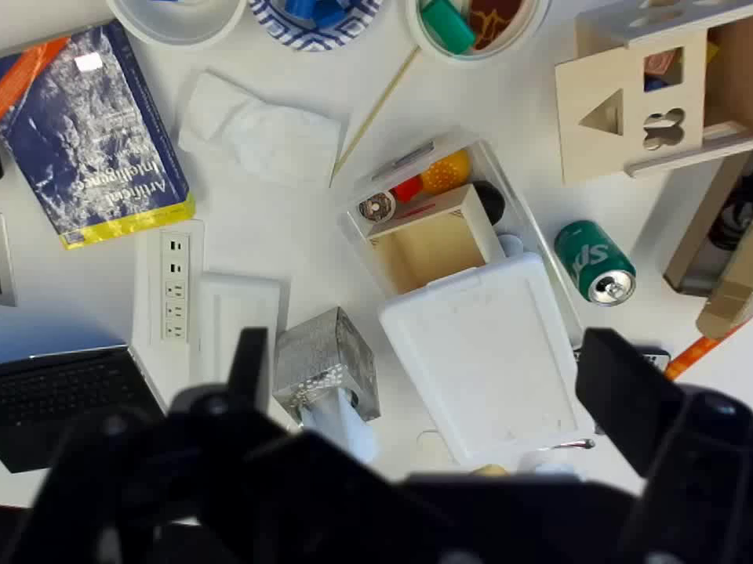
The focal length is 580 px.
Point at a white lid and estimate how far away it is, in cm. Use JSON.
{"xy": [486, 359], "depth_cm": 73.8}
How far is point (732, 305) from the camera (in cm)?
68.1
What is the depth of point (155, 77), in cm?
67.8
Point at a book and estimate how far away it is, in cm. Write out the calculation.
Pixel: (82, 133)
Opposite edges: (40, 43), (120, 237)
Span in the image = sqrt((120 - 40)**2 + (237 - 43)**2) = 210 px
Physical span ~ 23.6 cm
Depth = focal length * physical span / span in the image = 580 * 23.6 / 210 = 65.2 cm
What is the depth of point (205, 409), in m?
0.11
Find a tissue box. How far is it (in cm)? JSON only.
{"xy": [326, 365], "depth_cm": 74.4}
